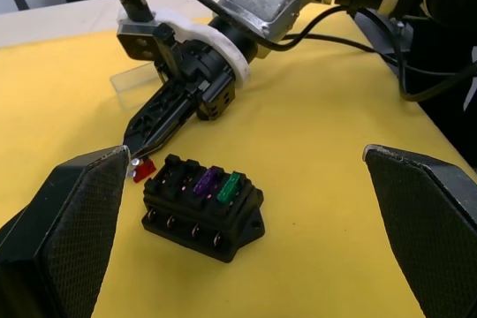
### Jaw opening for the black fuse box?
50 millimeters

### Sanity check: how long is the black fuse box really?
75 millimeters

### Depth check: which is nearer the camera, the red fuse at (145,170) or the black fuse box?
the black fuse box

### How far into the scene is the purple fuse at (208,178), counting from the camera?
201 millimeters

